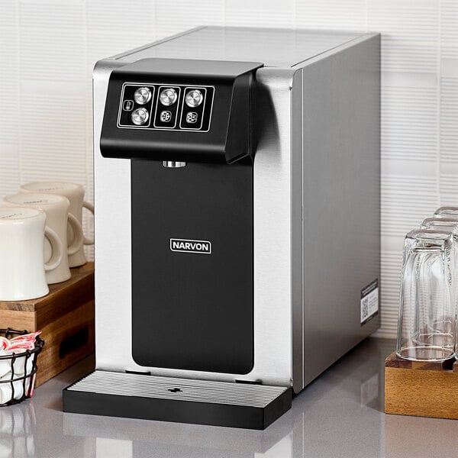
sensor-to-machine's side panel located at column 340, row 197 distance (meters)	2.06
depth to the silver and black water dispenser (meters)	1.93
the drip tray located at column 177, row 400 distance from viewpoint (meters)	1.92
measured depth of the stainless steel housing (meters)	1.91
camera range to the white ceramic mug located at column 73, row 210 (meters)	2.18
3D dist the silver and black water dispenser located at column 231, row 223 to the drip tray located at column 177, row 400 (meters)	0.21
